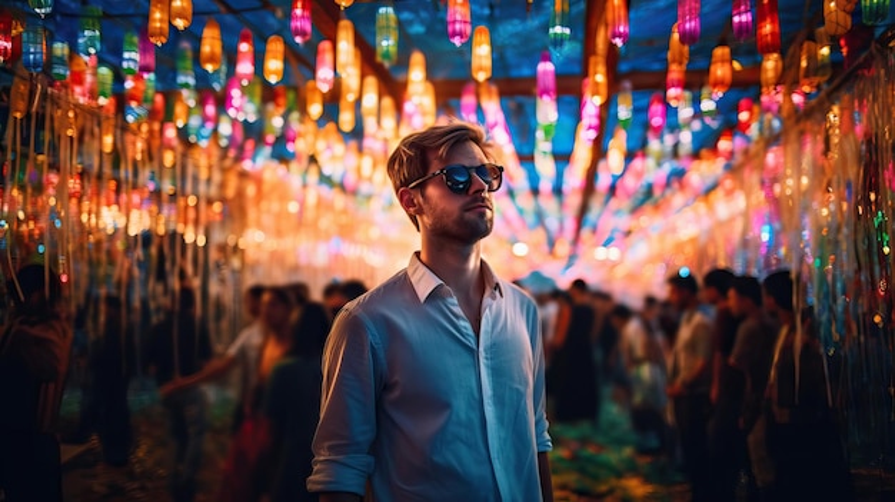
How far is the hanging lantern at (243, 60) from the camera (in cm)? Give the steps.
Edges: (244, 28), (244, 85)
Real size ≈ 31.1 cm
Size in the image = 85 − 28 = 57 px
Focal length ≈ 710 px
Depth = focal length × real size ÷ size in the image = 710 × 31.1 ÷ 57 = 387.4 cm
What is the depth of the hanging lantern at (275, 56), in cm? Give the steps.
Edges: (275, 34), (272, 84)
Real size ≈ 25.3 cm
Size in the image = √((275 − 272)² + (84 − 34)²) = 50 px
Depth = focal length × real size ÷ size in the image = 710 × 25.3 ÷ 50 = 359.3 cm
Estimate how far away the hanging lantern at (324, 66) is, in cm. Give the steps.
Edges: (324, 39), (324, 92)
Real size ≈ 28.4 cm
Size in the image = 92 − 39 = 53 px
Depth = focal length × real size ÷ size in the image = 710 × 28.4 ÷ 53 = 380.5 cm
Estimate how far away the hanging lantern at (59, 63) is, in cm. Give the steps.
Edges: (60, 40), (59, 80)
Real size ≈ 17.5 cm
Size in the image = √((60 − 59)² + (80 − 40)²) = 40 px
Depth = focal length × real size ÷ size in the image = 710 × 17.5 ÷ 40 = 310.6 cm
